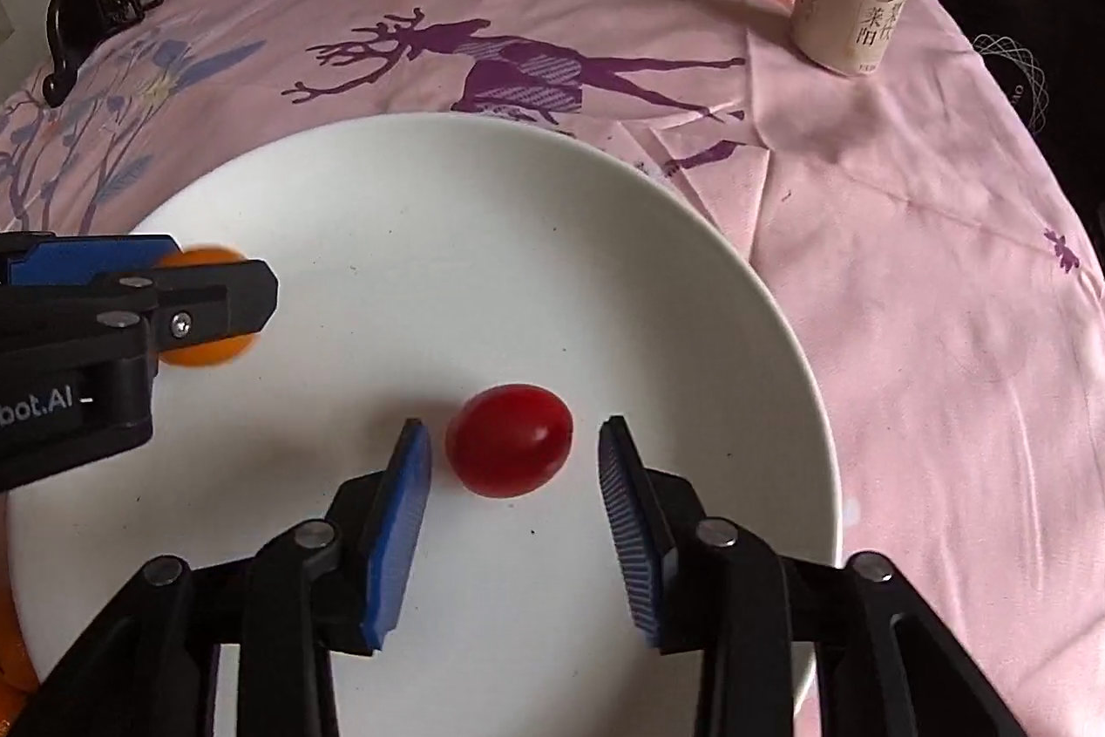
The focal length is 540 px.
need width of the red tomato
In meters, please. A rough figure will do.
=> 0.03 m
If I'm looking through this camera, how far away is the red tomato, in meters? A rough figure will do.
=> 0.13 m
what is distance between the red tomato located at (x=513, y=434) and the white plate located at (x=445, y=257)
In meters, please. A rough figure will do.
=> 0.08 m
